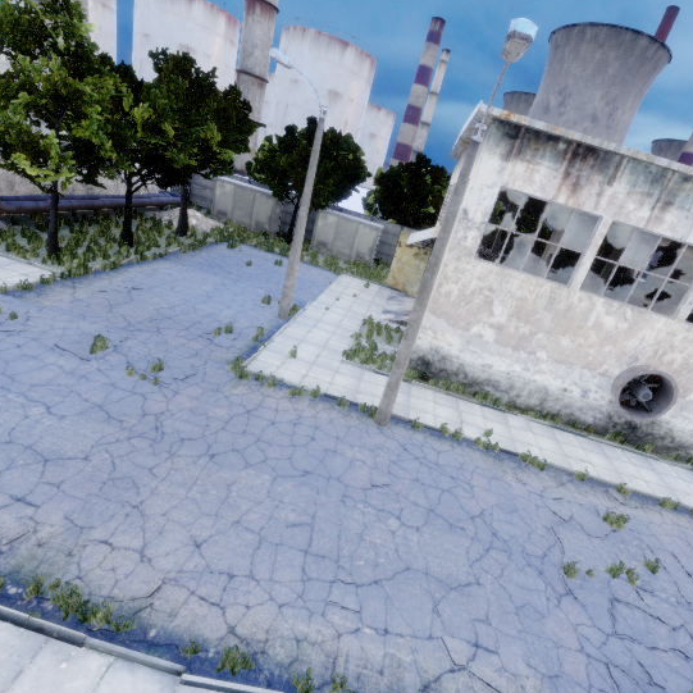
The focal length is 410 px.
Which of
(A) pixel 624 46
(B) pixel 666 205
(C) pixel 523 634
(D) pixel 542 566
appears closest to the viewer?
(C) pixel 523 634

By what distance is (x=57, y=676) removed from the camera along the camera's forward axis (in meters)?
5.70

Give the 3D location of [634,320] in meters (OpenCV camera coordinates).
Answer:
(10.94, -0.95, 14.91)

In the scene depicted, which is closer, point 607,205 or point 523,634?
point 523,634

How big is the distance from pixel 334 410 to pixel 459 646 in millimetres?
7545

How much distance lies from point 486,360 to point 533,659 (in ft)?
35.7

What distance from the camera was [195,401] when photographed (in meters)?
12.1

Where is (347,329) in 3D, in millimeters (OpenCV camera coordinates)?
(139, -799, 20585)

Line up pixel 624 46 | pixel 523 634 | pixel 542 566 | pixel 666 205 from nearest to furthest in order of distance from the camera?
pixel 523 634 < pixel 542 566 < pixel 666 205 < pixel 624 46

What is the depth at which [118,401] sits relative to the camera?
11.3m

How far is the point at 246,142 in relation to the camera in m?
28.5

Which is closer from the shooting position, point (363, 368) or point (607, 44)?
point (363, 368)

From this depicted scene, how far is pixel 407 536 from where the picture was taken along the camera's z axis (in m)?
9.32

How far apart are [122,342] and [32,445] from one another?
17.7 feet

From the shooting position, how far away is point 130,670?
5875 millimetres

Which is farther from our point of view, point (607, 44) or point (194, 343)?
point (607, 44)

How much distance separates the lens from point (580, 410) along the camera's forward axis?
16.5 m

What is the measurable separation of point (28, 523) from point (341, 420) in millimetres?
7806

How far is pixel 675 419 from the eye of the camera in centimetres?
1586

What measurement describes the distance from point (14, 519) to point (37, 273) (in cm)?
1335

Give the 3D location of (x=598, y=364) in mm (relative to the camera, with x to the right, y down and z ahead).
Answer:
(10082, 730, 15708)

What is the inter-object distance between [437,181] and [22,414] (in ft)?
119

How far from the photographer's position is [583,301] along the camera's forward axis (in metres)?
15.0
